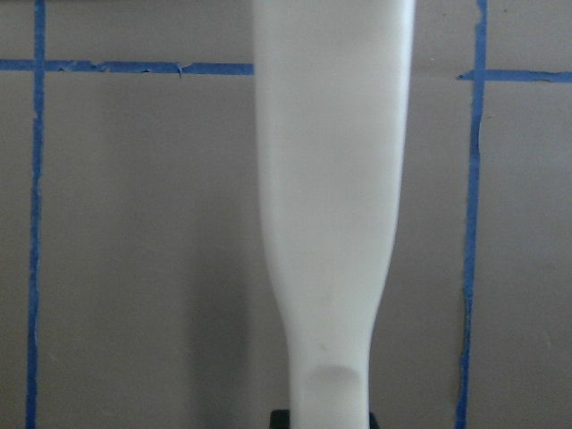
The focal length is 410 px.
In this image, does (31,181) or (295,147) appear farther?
(31,181)

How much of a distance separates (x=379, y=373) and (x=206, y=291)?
17.7cm

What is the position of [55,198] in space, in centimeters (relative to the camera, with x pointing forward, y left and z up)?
(38.0, 21.3, 1.3)

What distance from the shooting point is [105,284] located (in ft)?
1.255

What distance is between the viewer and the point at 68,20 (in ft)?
1.230

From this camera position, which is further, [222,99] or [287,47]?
[222,99]

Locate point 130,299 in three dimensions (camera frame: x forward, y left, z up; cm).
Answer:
(38.3, 14.5, -8.0)

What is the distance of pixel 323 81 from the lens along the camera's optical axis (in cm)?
16.0

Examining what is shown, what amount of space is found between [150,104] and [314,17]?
10.10 inches

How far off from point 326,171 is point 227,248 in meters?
0.237

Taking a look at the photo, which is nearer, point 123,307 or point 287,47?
point 287,47

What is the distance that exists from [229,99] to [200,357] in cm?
23.9

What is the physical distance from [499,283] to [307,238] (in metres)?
0.293

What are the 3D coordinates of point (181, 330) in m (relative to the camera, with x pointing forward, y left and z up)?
(0.383, 0.097, -0.108)

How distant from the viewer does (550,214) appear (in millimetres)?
377

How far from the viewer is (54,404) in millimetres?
385

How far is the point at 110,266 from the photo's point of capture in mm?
382

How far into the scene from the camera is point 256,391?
15.09 inches

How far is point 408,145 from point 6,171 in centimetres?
37.0

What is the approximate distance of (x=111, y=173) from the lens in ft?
1.244

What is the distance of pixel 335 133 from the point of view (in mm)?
160
